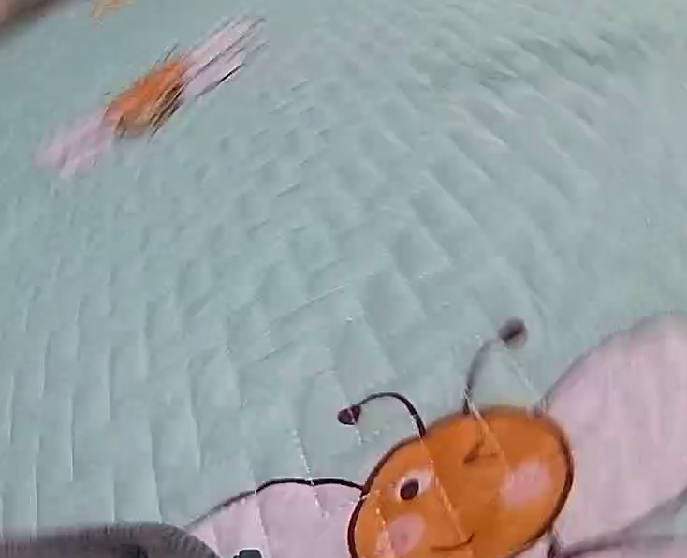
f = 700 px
Input: From the camera's point of view, which is nearer: the spot at [544, 192] or the spot at [684, 255]?
Output: The spot at [684, 255].
Input: What depth would a depth sensor at the camera report for the spot at [510, 531] in centimeters?
Output: 15.2 centimetres.
Input: Which is the far one, the spot at [554, 444] or the spot at [312, 88]?
Output: The spot at [312, 88].
Input: Between the spot at [431, 127] and the spot at [684, 255], how far is it in centimeters?
Output: 13.4 centimetres.
Input: I'd like to know which is nearer the camera: the spot at [431, 127] or the spot at [513, 493].
Output: The spot at [513, 493].
